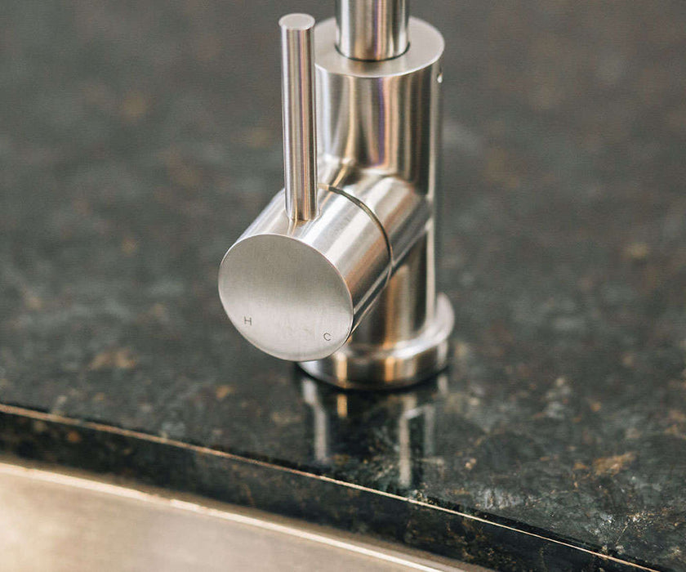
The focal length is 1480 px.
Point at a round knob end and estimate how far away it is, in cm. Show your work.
Location: (286, 297)
Opposite edges: (227, 252), (343, 342)
Apparent span = sqrt((343 - 227)^2 + (342 - 252)^2) = 147 px
Real span ≈ 4.7 cm
Distance from the camera = focal length * real span / apparent span = 1480 * 4.7 / 147 = 47.3 cm
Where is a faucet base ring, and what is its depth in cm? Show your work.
Location: (389, 359)
Opposite edges: (313, 377), (448, 339)
Apparent span = sqrt((448 - 313)^2 + (377 - 339)^2) = 140 px
Real span ≈ 5.2 cm
Distance from the camera = focal length * real span / apparent span = 1480 * 5.2 / 140 = 55.0 cm
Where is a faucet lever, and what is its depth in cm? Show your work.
Location: (298, 117)
Opposite edges: (295, 14), (301, 220)
Apparent span = sqrt((301 - 295)^2 + (220 - 14)^2) = 206 px
Real span ≈ 6.2 cm
Distance from the camera = focal length * real span / apparent span = 1480 * 6.2 / 206 = 44.5 cm
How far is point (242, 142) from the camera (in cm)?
68.3
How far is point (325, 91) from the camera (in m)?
0.495
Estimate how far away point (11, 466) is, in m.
0.552
